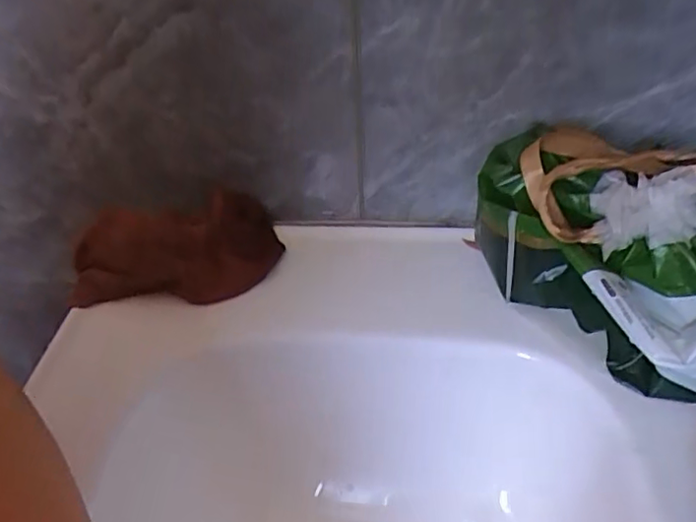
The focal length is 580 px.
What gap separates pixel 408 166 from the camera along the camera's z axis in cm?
43.6

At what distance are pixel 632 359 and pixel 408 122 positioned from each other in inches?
8.34

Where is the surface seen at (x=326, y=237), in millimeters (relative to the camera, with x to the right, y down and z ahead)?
(-18, -19, 471)

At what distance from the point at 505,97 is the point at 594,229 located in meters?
0.115

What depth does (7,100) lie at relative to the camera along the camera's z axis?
42.5cm

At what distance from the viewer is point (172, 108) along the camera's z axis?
1.378 feet

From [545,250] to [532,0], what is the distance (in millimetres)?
153

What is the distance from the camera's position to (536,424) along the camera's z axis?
1.232ft

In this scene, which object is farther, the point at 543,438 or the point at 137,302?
the point at 137,302

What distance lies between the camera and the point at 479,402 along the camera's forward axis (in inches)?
15.11

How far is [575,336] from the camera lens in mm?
371

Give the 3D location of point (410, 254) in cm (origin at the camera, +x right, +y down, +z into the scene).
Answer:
(4.8, -0.5, 44.8)

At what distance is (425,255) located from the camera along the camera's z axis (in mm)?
444

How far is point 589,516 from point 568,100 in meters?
0.272

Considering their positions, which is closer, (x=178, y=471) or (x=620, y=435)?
(x=620, y=435)

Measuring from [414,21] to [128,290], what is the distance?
0.902 feet

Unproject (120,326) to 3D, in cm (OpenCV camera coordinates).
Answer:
(-16.2, 4.7, 41.2)

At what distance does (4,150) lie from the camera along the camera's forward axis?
1.497ft

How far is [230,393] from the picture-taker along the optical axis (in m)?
0.406

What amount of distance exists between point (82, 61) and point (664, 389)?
431 millimetres

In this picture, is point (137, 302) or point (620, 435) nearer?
point (620, 435)
